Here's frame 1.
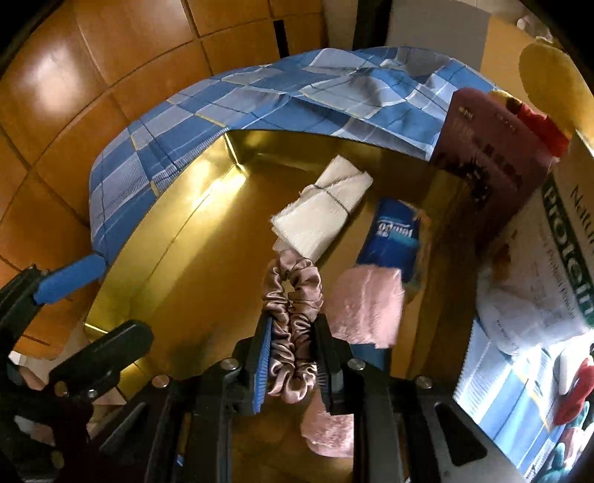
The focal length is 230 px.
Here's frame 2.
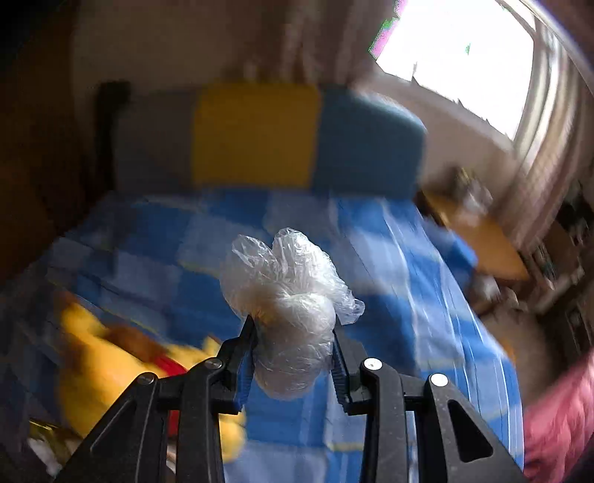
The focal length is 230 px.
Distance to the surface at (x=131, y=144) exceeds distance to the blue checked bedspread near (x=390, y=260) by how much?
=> approximately 9.8 centimetres
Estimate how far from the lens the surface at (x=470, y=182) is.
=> approximately 84.1 centimetres
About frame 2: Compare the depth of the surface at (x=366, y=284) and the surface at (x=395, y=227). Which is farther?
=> the surface at (x=395, y=227)
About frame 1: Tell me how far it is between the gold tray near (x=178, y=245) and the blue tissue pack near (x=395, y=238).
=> approximately 21.2 centimetres
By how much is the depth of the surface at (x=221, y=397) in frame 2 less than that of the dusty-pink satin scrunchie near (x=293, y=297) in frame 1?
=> 5.9 centimetres
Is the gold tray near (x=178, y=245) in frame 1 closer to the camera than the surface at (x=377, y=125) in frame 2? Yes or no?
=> yes
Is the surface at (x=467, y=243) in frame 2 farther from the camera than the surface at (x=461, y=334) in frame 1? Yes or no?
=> yes
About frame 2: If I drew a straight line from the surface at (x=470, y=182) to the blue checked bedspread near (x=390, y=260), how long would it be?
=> approximately 85.6 centimetres
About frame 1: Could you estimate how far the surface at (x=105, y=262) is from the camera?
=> approximately 23.6 centimetres
